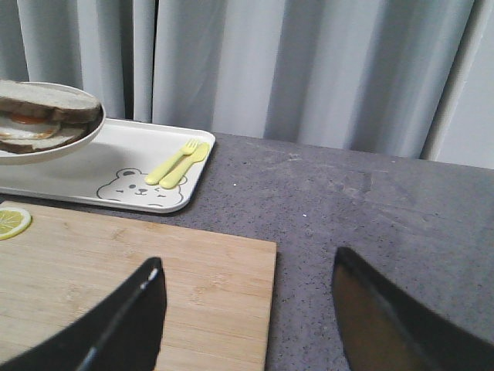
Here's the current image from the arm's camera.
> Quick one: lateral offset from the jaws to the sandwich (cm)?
25.5 cm to the left.
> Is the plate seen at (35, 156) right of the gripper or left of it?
Left.
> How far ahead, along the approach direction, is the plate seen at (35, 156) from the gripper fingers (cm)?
32.1 cm.
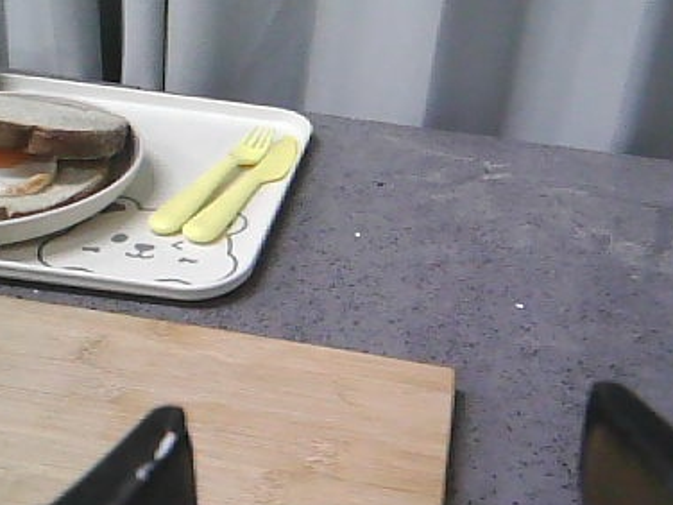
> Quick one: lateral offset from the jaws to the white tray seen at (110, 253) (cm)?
16.4 cm to the left.
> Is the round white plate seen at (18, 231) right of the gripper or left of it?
Left.
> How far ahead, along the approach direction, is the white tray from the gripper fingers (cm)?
38.1 cm.
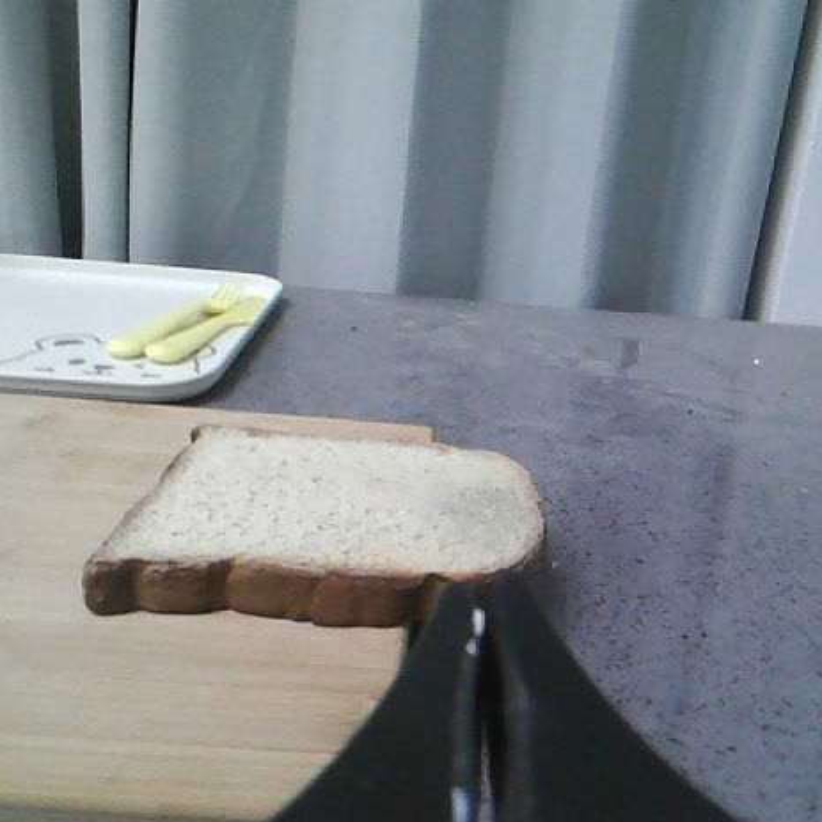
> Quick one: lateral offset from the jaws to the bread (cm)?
5.3 cm to the left.
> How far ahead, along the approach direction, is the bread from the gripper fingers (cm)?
15.6 cm.
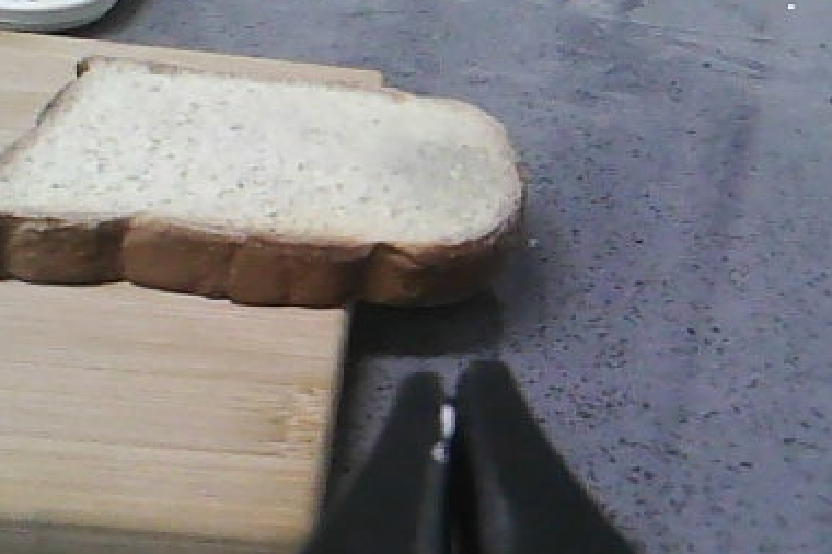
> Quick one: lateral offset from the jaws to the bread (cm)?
7.6 cm to the left.
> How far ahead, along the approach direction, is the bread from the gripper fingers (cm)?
16.1 cm.
